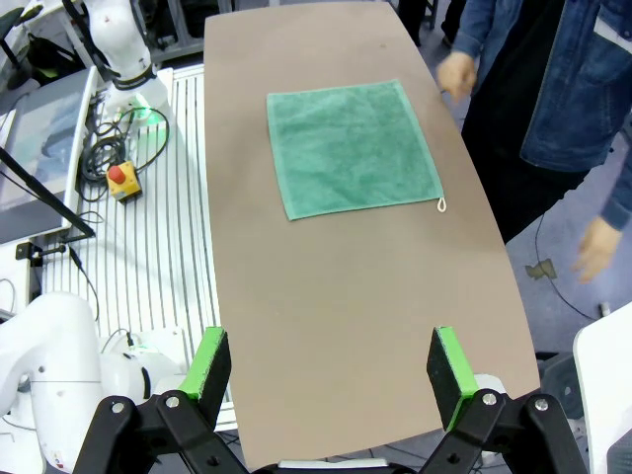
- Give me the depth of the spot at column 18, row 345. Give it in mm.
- around 309 millimetres
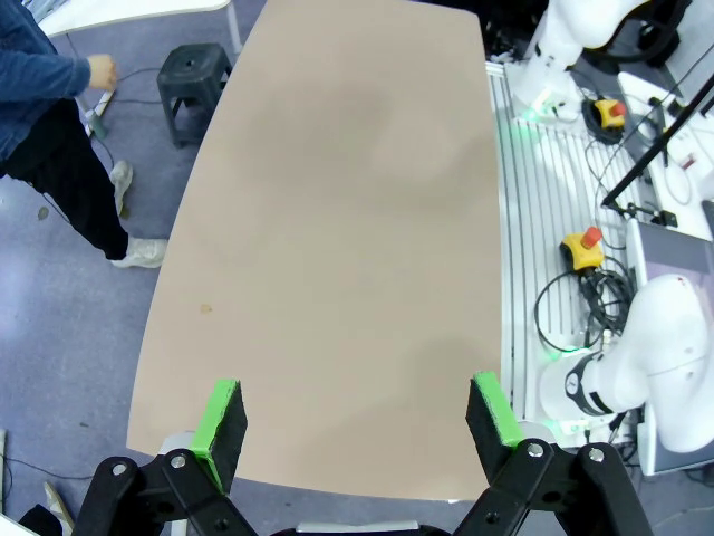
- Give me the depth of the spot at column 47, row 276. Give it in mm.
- around 1540 millimetres
